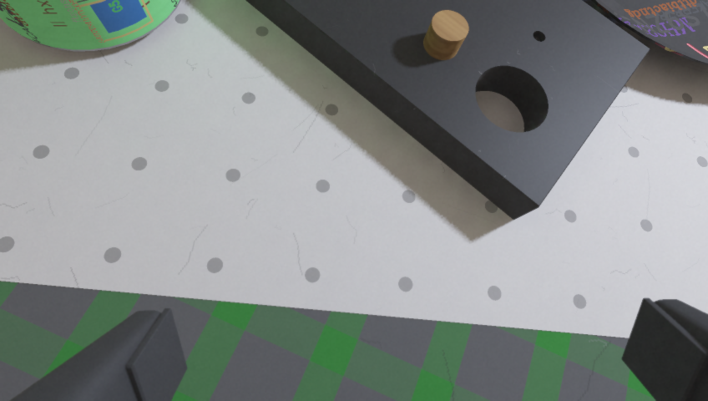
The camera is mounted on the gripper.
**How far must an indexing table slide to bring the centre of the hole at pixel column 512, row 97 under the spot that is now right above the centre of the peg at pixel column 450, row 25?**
1.4 inches.

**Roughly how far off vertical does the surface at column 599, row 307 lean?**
90 deg.

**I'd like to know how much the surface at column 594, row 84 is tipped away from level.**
0 deg.

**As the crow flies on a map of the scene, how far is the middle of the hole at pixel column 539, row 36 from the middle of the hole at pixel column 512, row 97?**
1.4 inches.

